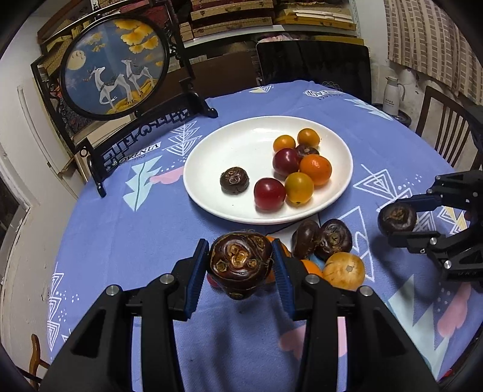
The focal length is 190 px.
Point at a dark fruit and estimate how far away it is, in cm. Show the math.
Position in the image: (269, 191)
Opposite edges: (269, 178), (269, 210)
Size in the image = 210 - 178 = 32 px
True size ≈ 3.7 cm
Distance = focal length * true size / size in the image = 190 * 3.7 / 32 = 22.0 cm
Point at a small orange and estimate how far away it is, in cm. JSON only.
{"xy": [316, 166], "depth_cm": 21.6}
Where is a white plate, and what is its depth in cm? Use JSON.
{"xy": [242, 143], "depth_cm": 34.3}
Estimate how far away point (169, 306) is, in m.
0.063
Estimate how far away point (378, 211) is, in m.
0.194
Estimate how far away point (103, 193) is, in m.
0.354
